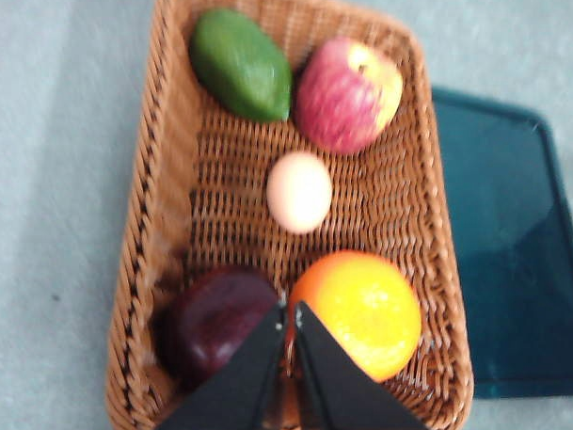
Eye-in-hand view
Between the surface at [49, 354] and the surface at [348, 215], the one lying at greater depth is the surface at [348, 215].
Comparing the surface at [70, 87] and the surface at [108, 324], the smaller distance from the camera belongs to the surface at [108, 324].
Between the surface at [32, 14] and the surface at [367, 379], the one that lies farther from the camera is the surface at [32, 14].
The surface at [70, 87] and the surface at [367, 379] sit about 11.6 inches from each other.
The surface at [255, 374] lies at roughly 3.4 inches from the camera.
